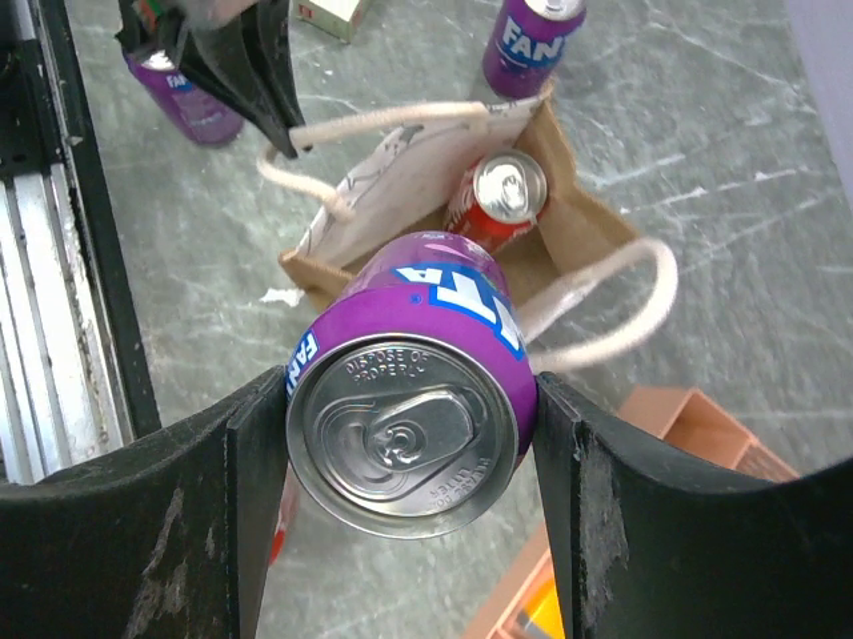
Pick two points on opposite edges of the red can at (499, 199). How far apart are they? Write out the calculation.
Physical size ≈ 6.0 cm
Edge pixels: (463, 179), (535, 219)
Size in pixels = √((535 - 463)² + (219 - 179)²) = 82 px
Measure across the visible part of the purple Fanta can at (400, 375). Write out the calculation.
Physical size ≈ 5.9 cm
Edge pixels: (327, 309), (511, 476)
Size in pixels = √((511 - 327)² + (476 - 309)²) = 248 px
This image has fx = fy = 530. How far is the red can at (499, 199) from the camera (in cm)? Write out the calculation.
Depth = focal length × physical size / size in pixels = 530 × 6.0 / 82 = 38.8 cm
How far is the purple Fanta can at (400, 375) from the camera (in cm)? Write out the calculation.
Depth = focal length × physical size / size in pixels = 530 × 5.9 / 248 = 12.6 cm
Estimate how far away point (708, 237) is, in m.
0.519
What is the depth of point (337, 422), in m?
0.123
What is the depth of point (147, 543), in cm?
6.1
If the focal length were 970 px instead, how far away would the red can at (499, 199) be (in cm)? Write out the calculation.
Depth = focal length × physical size / size in pixels = 970 × 6.0 / 82 = 71.0 cm
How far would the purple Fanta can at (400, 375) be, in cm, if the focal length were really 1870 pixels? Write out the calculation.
Depth = focal length × physical size / size in pixels = 1870 × 5.9 / 248 = 44.5 cm
